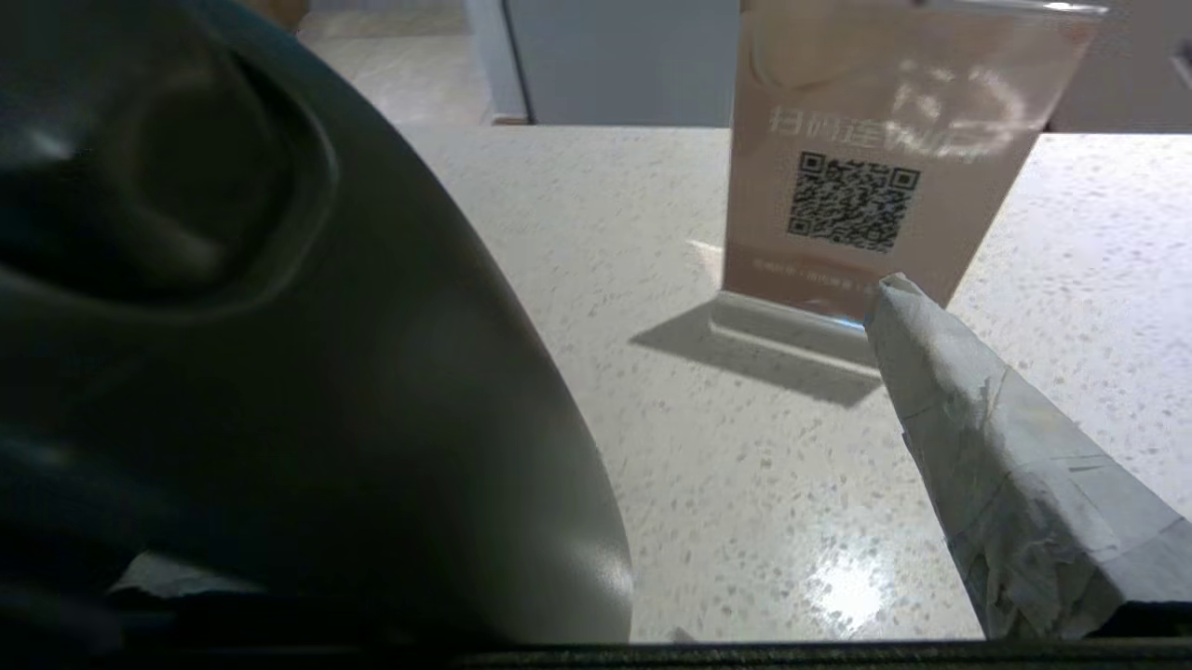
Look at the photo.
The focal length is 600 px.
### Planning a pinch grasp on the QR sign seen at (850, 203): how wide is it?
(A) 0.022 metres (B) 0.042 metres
(B)

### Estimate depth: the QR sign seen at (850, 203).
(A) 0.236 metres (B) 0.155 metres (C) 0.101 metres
(A)

